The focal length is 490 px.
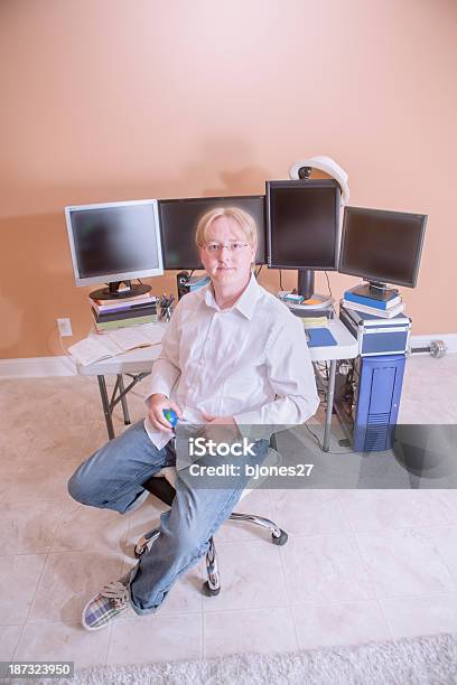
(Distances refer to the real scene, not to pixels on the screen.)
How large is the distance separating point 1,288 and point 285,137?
5.88ft

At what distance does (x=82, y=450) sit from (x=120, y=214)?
1.14 metres

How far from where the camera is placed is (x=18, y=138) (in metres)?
2.50

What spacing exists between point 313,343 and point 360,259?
1.61 feet

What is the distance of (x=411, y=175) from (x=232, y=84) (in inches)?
43.6

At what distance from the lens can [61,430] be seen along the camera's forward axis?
2.52m

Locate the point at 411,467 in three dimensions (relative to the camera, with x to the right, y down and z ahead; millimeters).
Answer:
(817, 557, 2172)

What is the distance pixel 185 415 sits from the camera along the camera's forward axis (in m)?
1.64

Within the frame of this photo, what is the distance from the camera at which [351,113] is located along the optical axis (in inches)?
101

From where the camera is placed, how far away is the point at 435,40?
247 cm

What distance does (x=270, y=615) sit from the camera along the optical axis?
5.19ft

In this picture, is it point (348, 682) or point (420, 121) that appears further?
point (420, 121)

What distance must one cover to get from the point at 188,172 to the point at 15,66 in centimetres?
96

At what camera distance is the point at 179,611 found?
1.60 m

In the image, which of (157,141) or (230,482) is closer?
(230,482)

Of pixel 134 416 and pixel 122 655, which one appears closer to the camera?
pixel 122 655

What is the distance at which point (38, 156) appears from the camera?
8.32ft

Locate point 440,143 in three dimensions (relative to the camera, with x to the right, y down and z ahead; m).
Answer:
(1.17, -1.10, 2.69)

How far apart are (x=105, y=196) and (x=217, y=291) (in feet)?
4.34

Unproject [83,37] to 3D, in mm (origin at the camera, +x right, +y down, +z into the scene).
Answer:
(-698, -1469, 2344)

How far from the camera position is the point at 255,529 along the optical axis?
6.24 ft
